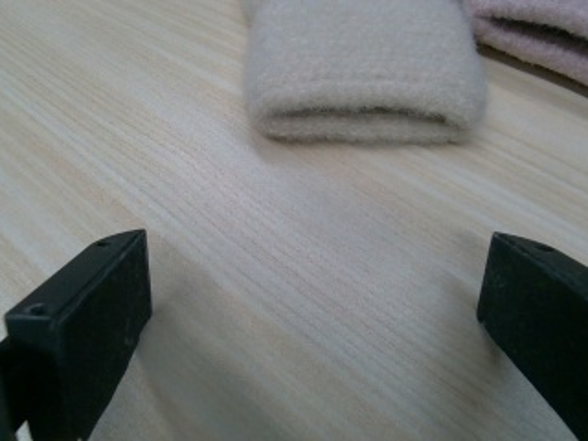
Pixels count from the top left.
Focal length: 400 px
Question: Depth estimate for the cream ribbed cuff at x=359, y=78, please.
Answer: 0.113 m

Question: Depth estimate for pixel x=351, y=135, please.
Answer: 0.126 m

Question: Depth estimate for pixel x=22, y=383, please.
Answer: 0.051 m

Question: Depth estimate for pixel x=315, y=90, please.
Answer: 0.112 m

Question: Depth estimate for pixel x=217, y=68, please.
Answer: 0.142 m

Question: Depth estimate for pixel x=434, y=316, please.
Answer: 0.102 m

